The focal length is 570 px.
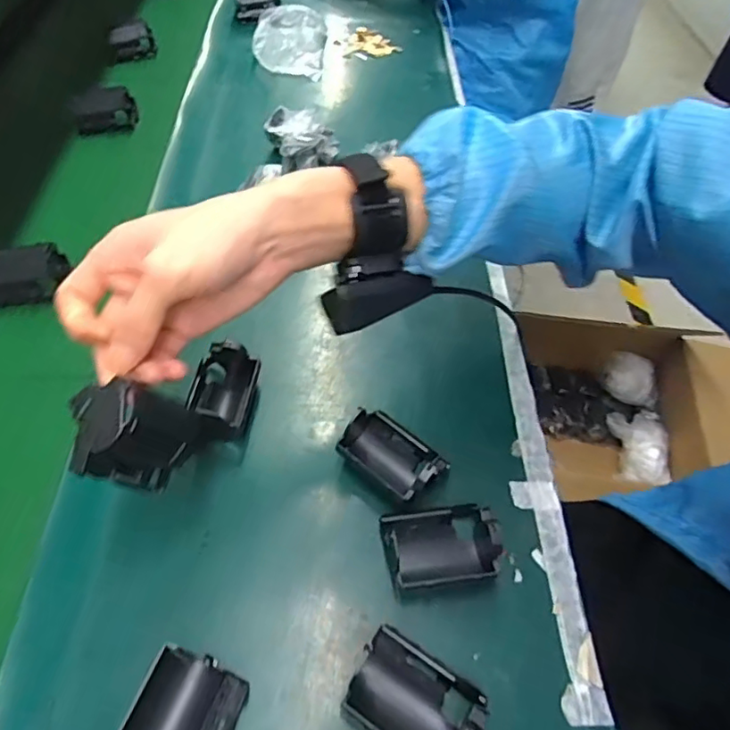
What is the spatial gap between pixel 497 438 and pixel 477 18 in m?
0.77

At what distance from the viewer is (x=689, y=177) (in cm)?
31.8

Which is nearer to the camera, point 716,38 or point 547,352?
point 547,352

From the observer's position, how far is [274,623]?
36.6cm

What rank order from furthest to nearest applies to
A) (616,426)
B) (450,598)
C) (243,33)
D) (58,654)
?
(616,426)
(243,33)
(450,598)
(58,654)

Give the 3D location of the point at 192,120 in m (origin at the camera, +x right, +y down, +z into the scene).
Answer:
(-0.214, -0.301, 0.678)

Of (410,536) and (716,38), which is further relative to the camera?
(716,38)

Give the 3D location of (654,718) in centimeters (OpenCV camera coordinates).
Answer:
(20.3, 25.0, 43.7)

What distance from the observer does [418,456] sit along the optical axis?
1.426 feet

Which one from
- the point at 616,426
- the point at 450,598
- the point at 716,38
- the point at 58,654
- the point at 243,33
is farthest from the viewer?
the point at 716,38

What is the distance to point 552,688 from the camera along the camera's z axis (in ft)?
1.17

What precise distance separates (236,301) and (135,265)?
6.1 cm

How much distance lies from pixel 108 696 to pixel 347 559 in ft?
0.53

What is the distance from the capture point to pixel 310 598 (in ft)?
1.24

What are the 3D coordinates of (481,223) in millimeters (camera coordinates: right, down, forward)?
(66, -83, 337)

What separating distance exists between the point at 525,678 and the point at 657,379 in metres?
0.89

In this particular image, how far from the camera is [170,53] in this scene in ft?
2.69

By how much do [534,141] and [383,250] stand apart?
10.7cm

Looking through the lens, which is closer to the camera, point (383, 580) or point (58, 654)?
point (58, 654)

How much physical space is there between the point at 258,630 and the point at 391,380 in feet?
0.71

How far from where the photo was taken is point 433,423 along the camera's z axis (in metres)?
0.47

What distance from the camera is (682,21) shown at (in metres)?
2.04

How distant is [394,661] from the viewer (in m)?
0.35
